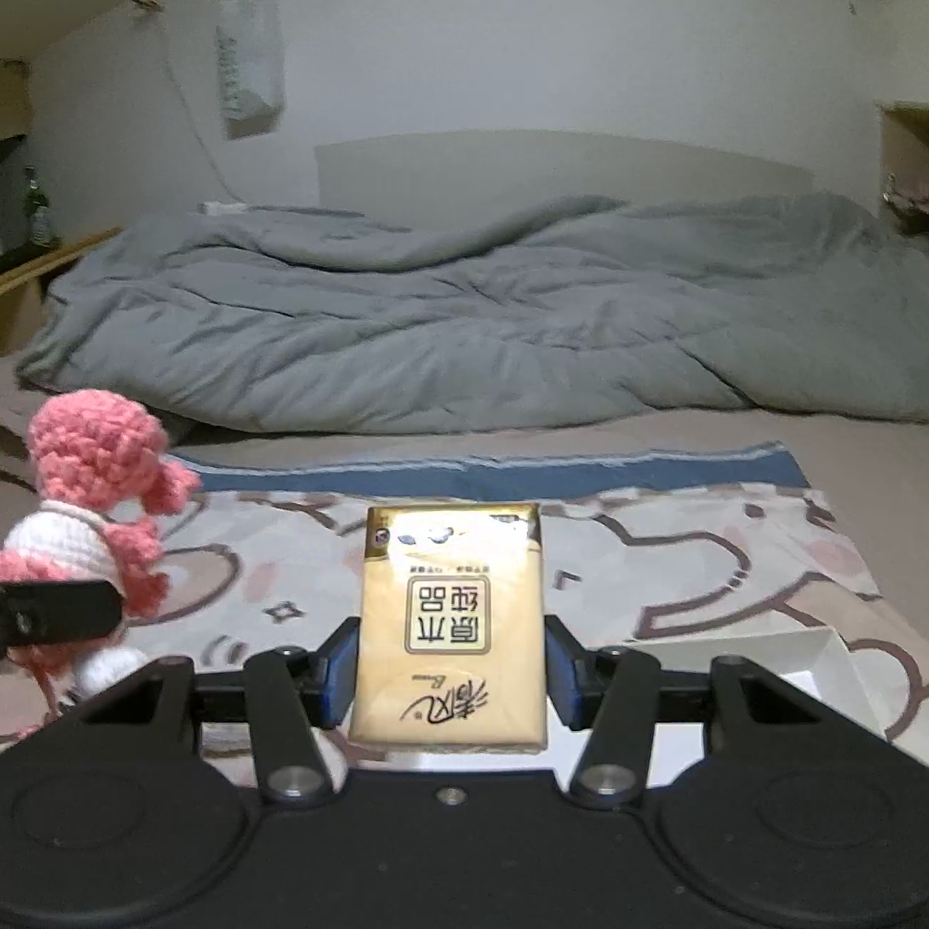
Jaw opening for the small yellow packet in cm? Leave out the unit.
4.4
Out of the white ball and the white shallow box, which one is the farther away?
white shallow box
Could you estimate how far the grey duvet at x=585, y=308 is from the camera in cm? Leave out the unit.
71.6
